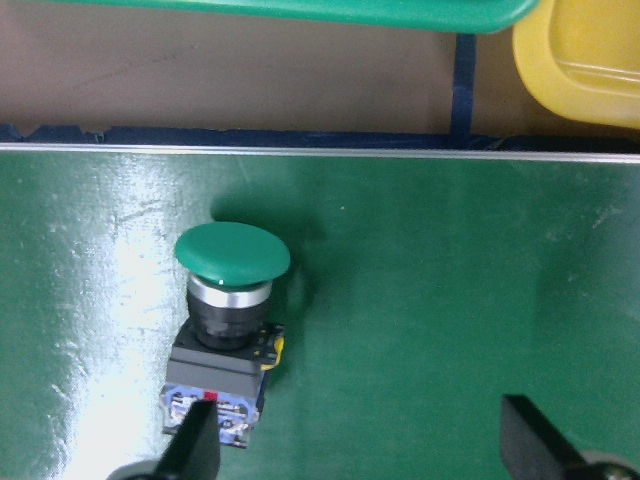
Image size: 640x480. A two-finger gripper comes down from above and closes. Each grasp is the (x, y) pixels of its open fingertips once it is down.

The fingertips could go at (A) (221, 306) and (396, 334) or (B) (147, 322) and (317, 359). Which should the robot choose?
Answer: B

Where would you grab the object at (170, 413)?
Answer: [[155, 326], [309, 355]]

